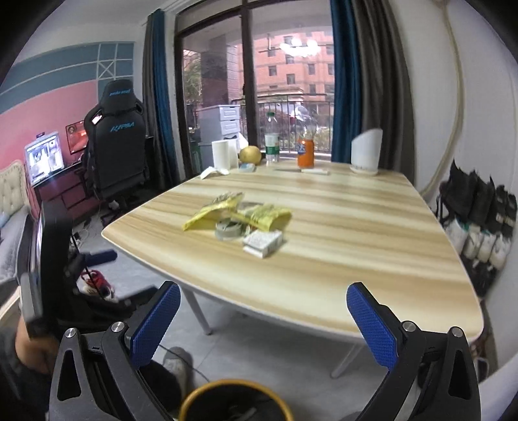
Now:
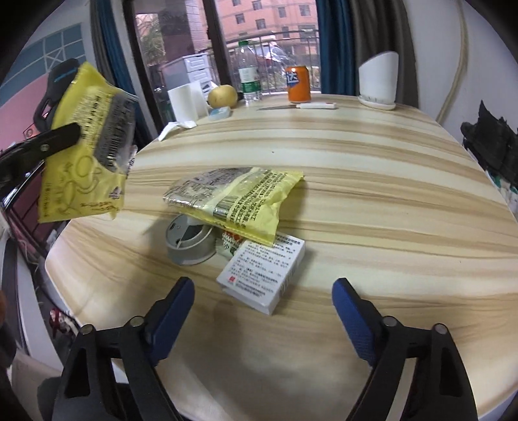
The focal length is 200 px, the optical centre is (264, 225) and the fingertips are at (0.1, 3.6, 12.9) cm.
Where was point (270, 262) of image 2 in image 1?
[265, 237]
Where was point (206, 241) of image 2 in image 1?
[238, 229]
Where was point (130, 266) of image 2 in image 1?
[186, 237]
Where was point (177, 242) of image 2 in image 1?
[223, 228]
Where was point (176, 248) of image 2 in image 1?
[223, 230]
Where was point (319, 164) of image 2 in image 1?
[304, 207]
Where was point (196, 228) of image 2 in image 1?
[234, 223]
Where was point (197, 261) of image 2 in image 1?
[231, 238]
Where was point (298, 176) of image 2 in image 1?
[289, 211]
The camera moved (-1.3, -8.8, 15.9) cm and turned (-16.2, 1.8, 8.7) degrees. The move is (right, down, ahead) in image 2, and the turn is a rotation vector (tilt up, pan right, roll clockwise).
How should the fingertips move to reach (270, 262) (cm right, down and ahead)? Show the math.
Same point in image 1: (265, 237)
Lens distortion: small
With the camera's turn undone = (265, 237) rotated by (16.2, -1.8, -8.7) degrees = (256, 180)
Shift in y = 180 - 262 = -82 px
Pixels from centre = 180 - 225 = -45 px
Depth = (focal length * move down - pixels from centre * move ahead) / shift = (200 * (-8.8) - (-45) * 15.9) / (-82) = (-1760 - (-715.5)) / (-82) = -1044.5 / (-82) = 12.7 cm
Right of the camera = (x - centre x) * depth / focal length = (270 - 264) * 12.7 / 200 = 0.4 cm
Down from the camera = (y - centre y) * depth / focal length = (262 - 225) * 12.7 / 200 = 2.3 cm
From the fingertips = (right, down, depth) - fingertips = (0.4, 2.3, 12.7) - (0.1, 3.6, 12.9) = (0.3, -1.3, -0.2) cm
Between the fingers? maybe
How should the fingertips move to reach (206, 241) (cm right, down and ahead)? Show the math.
Same point in image 1: (238, 229)
Lens distortion: small
With the camera's turn undone = (238, 229) rotated by (16.2, -1.8, -8.7) degrees = (227, 176)
Shift in y = 176 - 241 = -65 px
Pixels from centre = 176 - 225 = -49 px
Depth = (focal length * move down - pixels from centre * move ahead) / shift = (200 * (-8.8) - (-49) * 15.9) / (-65) = (-1760 - (-779.1)) / (-65) = -980.9 / (-65) = 15.1 cm
Right of the camera: about -4.5 cm
Down from the camera: about 1.3 cm
From the fingertips = (right, down, depth) - fingertips = (-4.5, 1.3, 15.1) - (0.1, 3.6, 12.9) = (-4.6, -2.3, 2.2) cm
Between the fingers? no
